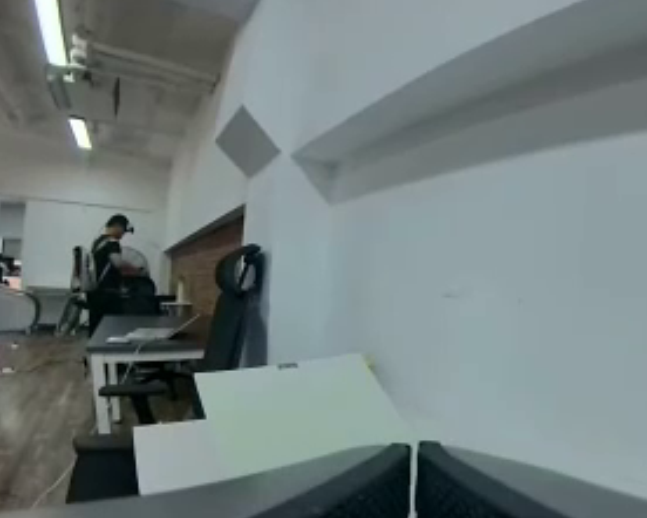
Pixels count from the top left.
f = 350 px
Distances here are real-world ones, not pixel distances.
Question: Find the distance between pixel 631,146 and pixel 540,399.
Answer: roughly 0.471 meters

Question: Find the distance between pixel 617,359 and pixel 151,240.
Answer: roughly 6.549 meters

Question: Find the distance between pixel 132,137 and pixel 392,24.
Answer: roughly 6.018 meters

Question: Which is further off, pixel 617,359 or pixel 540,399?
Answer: pixel 540,399

